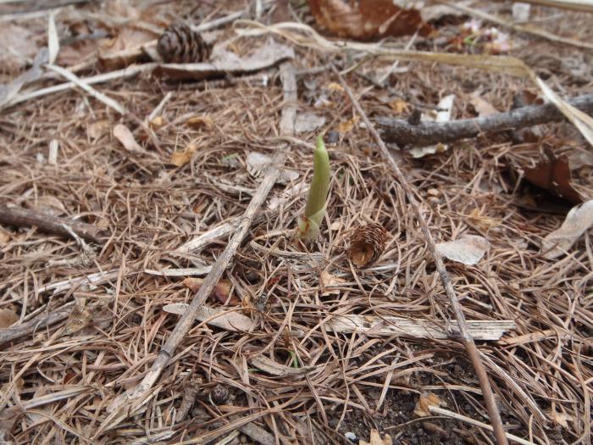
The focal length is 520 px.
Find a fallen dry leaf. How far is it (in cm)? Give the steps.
Location: (215, 317)
Edge pixels: (163, 306), (254, 325)
Size in the image = sqrt((254 - 163)**2 + (325 - 306)**2) = 93 px
Physical size ~ 4.5 cm
Distance from the camera = focal length * physical size / size in the image = 520 * 4.5 / 93 = 25.2 cm
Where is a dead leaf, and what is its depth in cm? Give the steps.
Location: (228, 63)
Edge pixels: (155, 75), (294, 52)
Size in the image = sqrt((294 - 155)**2 + (75 - 52)**2) = 141 px
Physical size ~ 11.3 cm
Distance from the camera = focal length * physical size / size in the image = 520 * 11.3 / 141 = 41.7 cm
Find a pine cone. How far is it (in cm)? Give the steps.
Location: (182, 45)
Edge pixels: (158, 39), (209, 52)
Size in the image = sqrt((209 - 158)**2 + (52 - 39)**2) = 53 px
Physical size ~ 4.1 cm
Distance from the camera = focal length * physical size / size in the image = 520 * 4.1 / 53 = 40.2 cm
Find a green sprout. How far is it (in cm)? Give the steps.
Location: (316, 193)
Edge pixels: (308, 239), (322, 136)
Size in the image = sqrt((322 - 308)**2 + (239 - 136)**2) = 104 px
Physical size ~ 5.3 cm
Distance from the camera = focal length * physical size / size in the image = 520 * 5.3 / 104 = 26.5 cm
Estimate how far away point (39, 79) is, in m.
0.420
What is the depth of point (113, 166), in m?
0.352
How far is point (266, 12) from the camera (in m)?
0.498
